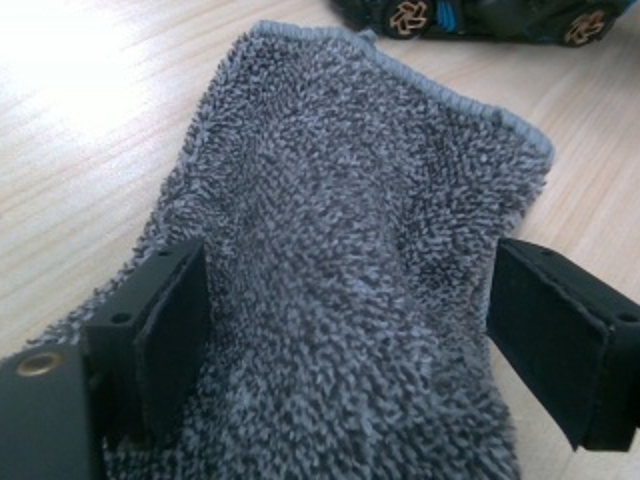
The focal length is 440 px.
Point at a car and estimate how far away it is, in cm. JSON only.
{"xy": [567, 23], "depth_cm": 19.8}
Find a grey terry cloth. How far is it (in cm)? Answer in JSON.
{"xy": [351, 185], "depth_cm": 11.2}
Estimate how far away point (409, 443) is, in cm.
7.0
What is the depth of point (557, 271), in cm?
7.9
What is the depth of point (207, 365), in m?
0.090
